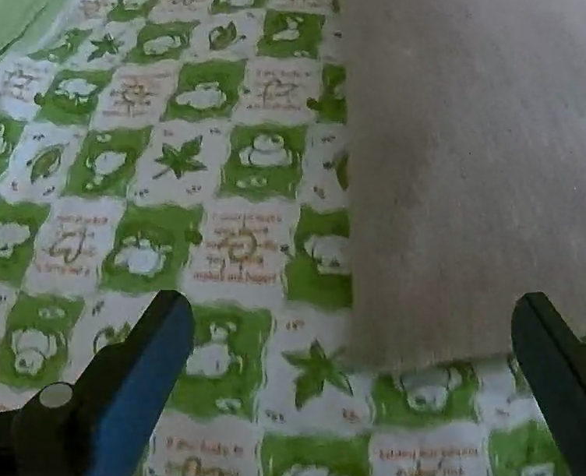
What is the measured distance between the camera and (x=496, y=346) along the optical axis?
15.6 cm

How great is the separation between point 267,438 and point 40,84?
0.24 m

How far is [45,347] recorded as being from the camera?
0.620ft

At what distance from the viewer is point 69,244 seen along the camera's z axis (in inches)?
8.41

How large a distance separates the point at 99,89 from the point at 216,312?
15.9 cm

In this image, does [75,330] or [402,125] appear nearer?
[402,125]

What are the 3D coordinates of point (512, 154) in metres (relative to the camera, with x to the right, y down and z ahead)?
(0.079, -0.029, 0.160)

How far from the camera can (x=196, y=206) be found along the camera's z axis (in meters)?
0.22

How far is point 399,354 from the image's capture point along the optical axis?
160mm

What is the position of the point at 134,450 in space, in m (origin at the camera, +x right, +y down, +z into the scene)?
(-0.031, 0.041, 0.083)

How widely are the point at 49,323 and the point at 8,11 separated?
283 millimetres

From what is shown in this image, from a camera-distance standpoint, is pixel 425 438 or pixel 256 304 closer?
pixel 425 438

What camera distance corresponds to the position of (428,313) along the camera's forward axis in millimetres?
158

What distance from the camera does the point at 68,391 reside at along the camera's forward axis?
0.08m

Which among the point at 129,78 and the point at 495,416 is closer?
the point at 495,416

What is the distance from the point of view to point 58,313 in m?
0.20

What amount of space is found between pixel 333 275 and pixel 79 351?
0.11 metres
